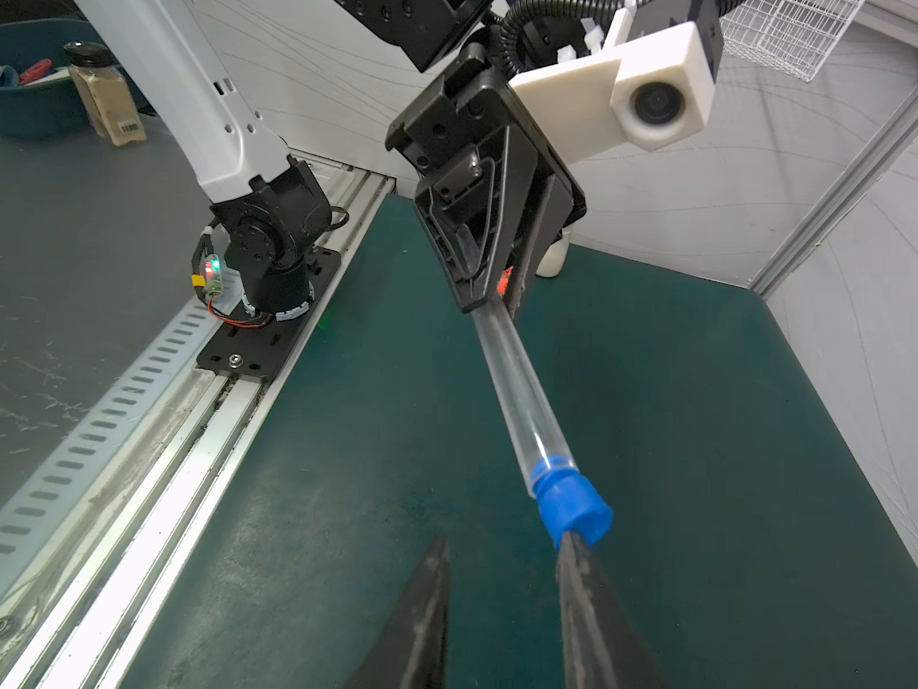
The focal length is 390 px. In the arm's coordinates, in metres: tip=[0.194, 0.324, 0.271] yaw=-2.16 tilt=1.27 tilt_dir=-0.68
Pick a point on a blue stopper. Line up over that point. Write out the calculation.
Blue stopper: at (571, 506)
Spot straight below the gripper: (393, 685)
Offset right in the image ≈ 0.014 m
Offset up in the image ≈ 0.008 m
Image right, in the arm's axes = (cos(yaw), sin(yaw)) = (cos(-2.16), sin(-2.16)) = (-0.556, -0.831)
Image up, in the arm's axes = (-sin(yaw), cos(yaw)) = (0.831, -0.556)
Move = offset right × image right + offset up × image up = 0.014 × (-0.556, -0.831) + 0.008 × (0.831, -0.556) = (-0.001, -0.016) m
Target = tip + move = (0.194, 0.324) + (-0.001, -0.016) = (0.193, 0.308) m
Distance to move = √((-0.001)² + (-0.016)²) = 0.016 m
Lined up before the move (within 0.02 m)? 0.016 < 0.02, so yes
